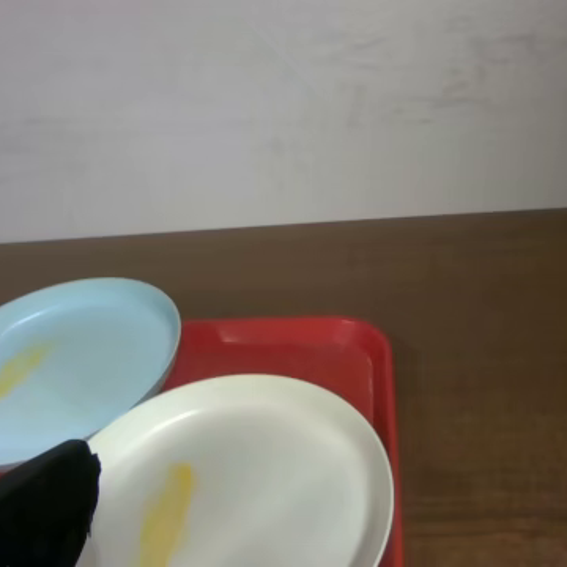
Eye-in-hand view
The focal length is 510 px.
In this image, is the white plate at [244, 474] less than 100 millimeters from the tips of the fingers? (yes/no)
no
